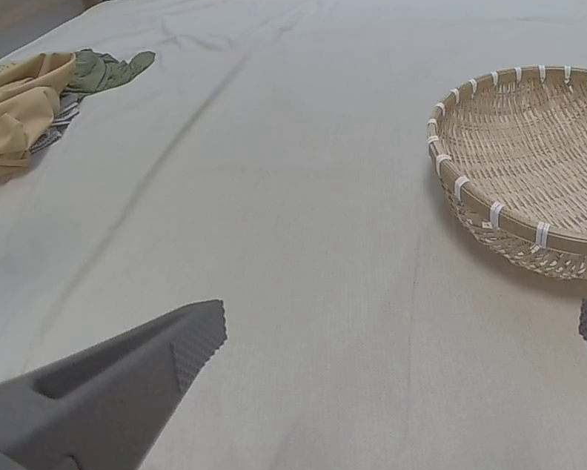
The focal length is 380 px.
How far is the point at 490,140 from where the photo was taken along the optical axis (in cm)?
35.8

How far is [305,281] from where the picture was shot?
322 millimetres

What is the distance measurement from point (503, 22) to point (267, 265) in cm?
73.5

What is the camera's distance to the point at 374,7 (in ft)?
2.792

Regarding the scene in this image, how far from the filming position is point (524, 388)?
0.217 meters

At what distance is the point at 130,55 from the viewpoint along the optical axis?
836mm

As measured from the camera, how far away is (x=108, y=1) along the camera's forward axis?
4.881ft

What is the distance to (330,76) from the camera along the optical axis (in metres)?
0.585

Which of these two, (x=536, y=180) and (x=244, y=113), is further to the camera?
(x=244, y=113)

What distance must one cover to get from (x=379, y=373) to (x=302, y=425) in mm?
58

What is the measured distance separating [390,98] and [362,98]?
40mm

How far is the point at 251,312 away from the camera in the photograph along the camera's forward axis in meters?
0.313

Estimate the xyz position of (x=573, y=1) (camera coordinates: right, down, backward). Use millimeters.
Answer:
(765, -617, -736)

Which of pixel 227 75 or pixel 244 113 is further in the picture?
pixel 227 75

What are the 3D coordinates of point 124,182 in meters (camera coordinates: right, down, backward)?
(-0.209, -0.054, -0.476)

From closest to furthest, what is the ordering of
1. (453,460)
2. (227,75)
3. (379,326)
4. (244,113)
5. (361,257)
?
(453,460), (379,326), (361,257), (244,113), (227,75)

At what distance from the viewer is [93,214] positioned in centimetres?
44.2

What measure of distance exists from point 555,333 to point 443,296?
0.085 meters

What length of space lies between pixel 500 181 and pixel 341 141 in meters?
0.196

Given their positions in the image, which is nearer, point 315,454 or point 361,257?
point 315,454

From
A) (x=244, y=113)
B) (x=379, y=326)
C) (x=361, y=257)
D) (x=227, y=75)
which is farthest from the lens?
(x=227, y=75)

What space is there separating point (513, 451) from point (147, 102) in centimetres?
66.4

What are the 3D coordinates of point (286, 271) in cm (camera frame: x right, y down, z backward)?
(-0.6, 3.0, -33.3)
